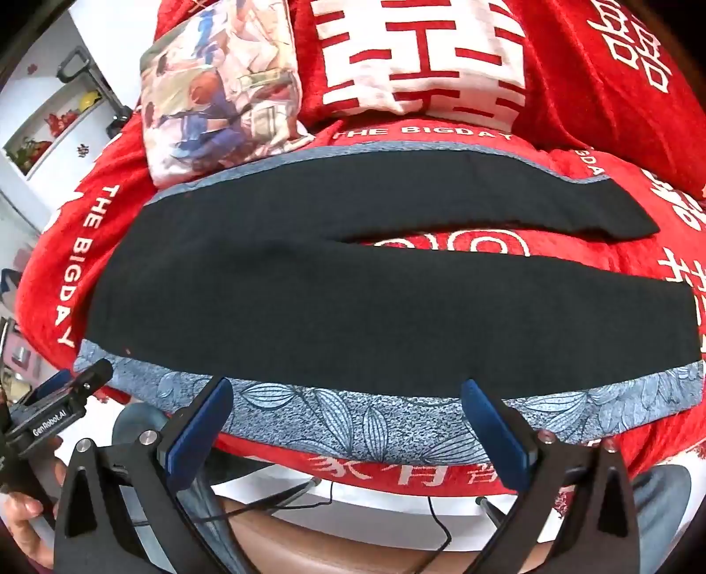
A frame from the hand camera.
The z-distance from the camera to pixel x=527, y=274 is 19.2 cm.
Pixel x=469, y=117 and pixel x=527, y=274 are 35.9 cm apart.
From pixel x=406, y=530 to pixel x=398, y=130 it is 82.1 cm.
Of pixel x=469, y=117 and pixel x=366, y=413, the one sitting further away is pixel x=469, y=117.
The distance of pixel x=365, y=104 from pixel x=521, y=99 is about 27.3 cm.
